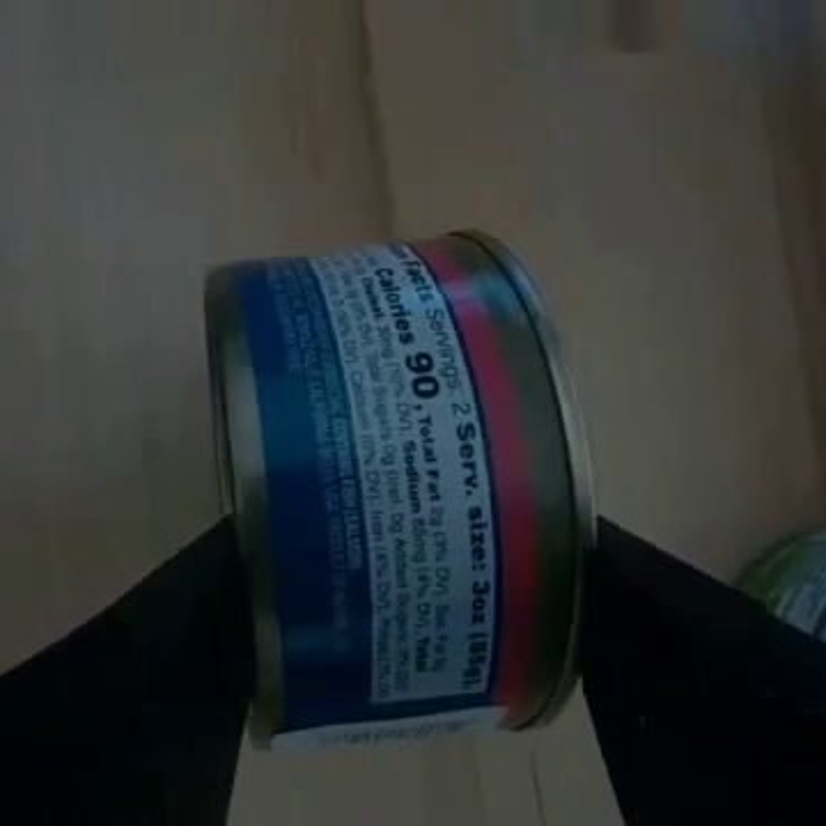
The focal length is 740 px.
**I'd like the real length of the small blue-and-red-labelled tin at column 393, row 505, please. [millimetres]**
65 millimetres

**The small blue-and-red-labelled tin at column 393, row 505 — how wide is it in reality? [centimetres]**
4.3 centimetres

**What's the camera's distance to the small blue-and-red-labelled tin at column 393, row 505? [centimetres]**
8.5 centimetres

